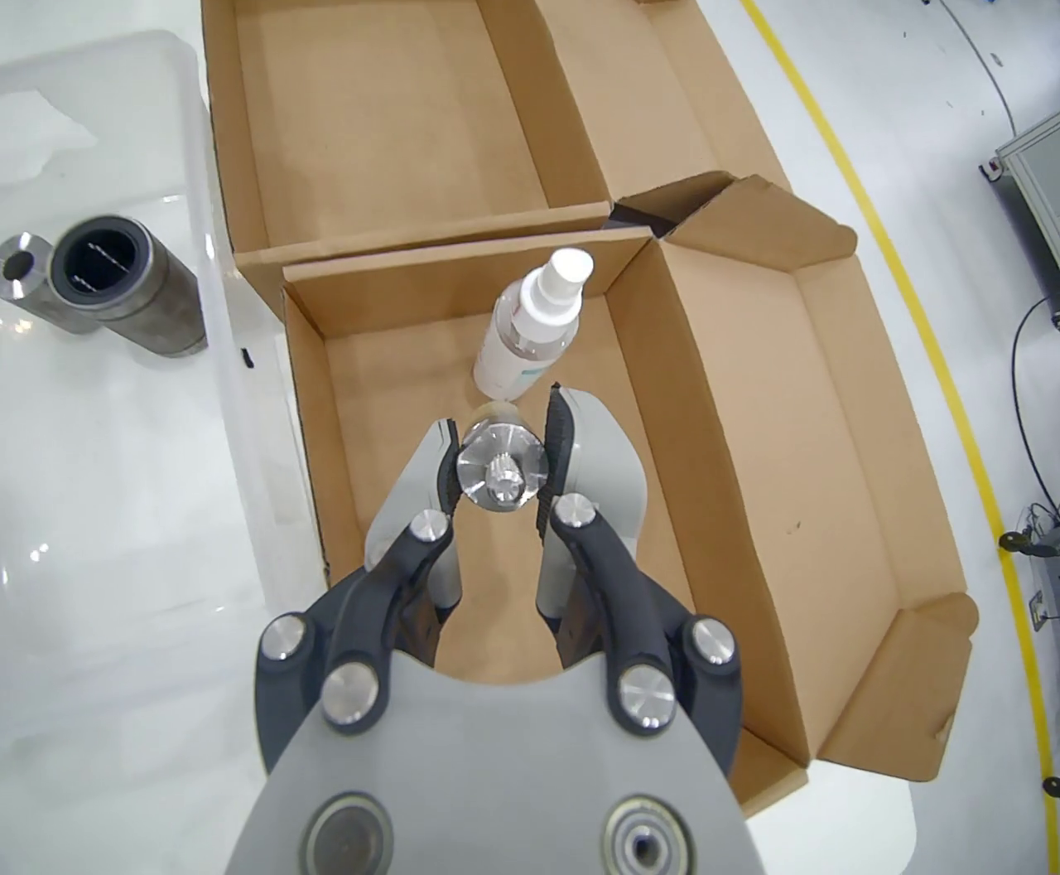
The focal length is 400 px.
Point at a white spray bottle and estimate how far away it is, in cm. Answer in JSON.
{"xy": [531, 332], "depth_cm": 16.9}
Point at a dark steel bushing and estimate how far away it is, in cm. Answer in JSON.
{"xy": [124, 286], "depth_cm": 17.4}
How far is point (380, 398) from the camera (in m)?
0.254
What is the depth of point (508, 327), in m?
0.178
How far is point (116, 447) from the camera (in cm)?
22.3
